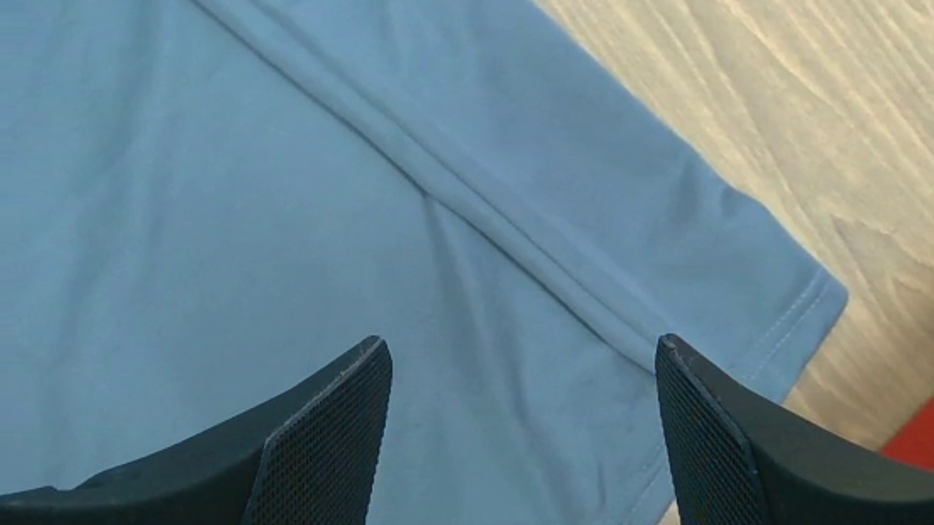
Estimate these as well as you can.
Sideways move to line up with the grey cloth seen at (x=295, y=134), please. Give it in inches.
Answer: left 3.7 inches
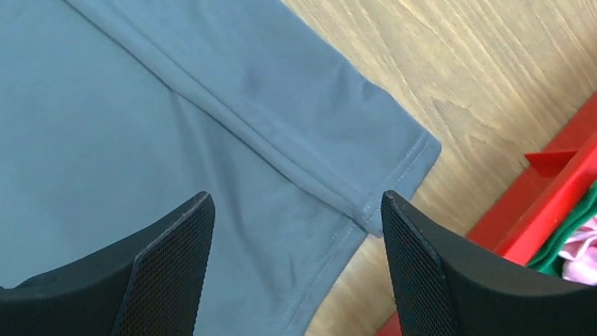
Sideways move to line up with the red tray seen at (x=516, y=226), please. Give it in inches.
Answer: right 4.9 inches
